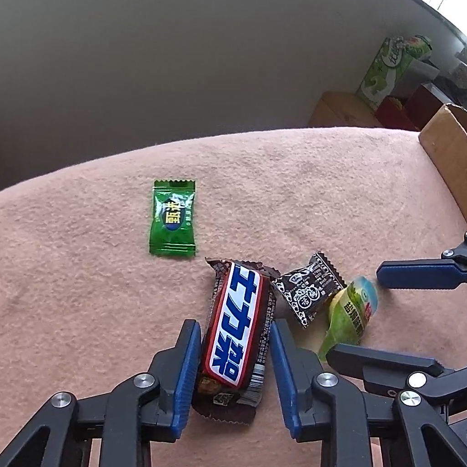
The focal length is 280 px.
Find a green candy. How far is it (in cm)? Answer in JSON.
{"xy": [173, 219], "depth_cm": 14.8}
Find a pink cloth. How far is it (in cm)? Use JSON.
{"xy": [36, 308], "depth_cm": 11.9}
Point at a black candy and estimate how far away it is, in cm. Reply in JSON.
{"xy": [307, 292], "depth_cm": 13.6}
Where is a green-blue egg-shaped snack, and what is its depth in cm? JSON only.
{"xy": [352, 313], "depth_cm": 13.0}
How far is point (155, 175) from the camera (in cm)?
16.5
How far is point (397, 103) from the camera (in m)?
0.641
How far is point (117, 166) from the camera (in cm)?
16.4
